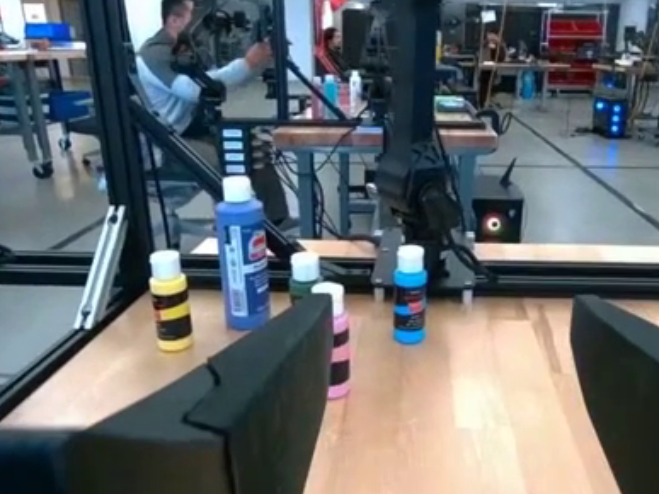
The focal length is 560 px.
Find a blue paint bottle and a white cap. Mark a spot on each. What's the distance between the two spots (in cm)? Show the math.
Blue paint bottle: pixel (240, 212), depth ≈ 56.4 cm
White cap: pixel (164, 259), depth ≈ 53.3 cm
Difference in the image plane ≈ 8.0 cm
Depth difference = 56.4 - 53.3 = 3.1 cm
Straight-line distance = √(difference in the image plane² + depth difference²) = √(8.0² + 3.1²) = 8.6 cm
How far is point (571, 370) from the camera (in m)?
0.531
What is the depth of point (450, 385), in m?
0.506
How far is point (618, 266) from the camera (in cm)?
73.3
